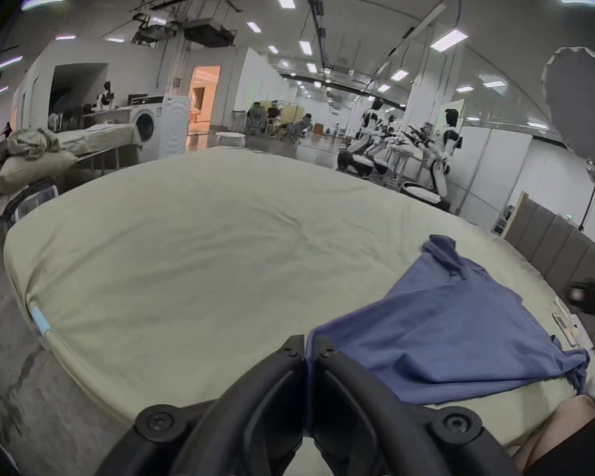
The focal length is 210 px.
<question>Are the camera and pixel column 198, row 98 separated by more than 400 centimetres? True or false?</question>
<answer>true</answer>
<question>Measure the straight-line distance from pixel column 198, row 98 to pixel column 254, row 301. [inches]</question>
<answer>335.7 inches</answer>
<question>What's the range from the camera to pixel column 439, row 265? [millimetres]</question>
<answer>384 millimetres</answer>
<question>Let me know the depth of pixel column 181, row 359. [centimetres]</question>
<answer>14.4 centimetres</answer>
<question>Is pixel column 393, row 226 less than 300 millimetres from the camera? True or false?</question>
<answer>false</answer>
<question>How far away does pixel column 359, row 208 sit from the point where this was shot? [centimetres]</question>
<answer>58.8 centimetres</answer>
